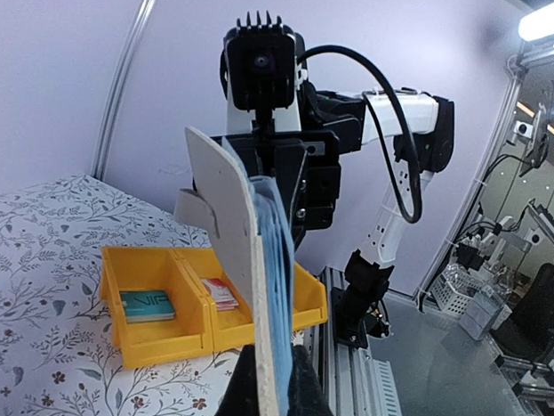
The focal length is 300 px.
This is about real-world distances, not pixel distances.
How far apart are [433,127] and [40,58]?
0.77 metres

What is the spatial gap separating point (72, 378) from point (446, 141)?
1.988 ft

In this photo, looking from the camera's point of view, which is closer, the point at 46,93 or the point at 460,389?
the point at 460,389

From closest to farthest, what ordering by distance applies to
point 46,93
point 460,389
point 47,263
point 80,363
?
point 80,363
point 47,263
point 460,389
point 46,93

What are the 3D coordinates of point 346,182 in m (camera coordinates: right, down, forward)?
(0.177, -0.066, 0.759)

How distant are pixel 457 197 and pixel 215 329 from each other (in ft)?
2.24

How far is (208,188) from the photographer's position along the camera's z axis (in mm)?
137

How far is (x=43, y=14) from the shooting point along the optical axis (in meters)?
0.40

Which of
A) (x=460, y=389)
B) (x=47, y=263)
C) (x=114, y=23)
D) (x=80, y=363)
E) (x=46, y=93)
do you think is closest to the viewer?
(x=80, y=363)

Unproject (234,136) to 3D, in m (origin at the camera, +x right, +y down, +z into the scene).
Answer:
(-0.031, -0.052, 0.215)

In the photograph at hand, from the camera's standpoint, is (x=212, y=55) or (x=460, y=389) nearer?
(x=460, y=389)

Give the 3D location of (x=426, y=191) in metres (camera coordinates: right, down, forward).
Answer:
(0.388, -0.043, 0.723)

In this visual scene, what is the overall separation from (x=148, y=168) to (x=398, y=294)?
2.630ft

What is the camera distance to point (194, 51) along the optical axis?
2.341 ft

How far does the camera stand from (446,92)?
25.72 inches

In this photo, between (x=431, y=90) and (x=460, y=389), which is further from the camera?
(x=431, y=90)

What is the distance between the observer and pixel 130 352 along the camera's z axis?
28.9 cm

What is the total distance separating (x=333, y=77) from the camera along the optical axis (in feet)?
2.27

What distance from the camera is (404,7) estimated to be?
613 millimetres

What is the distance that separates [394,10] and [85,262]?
2.895 feet

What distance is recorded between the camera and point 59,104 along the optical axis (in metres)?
0.57

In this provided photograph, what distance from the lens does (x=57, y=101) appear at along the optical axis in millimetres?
560

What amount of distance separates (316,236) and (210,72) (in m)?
0.52
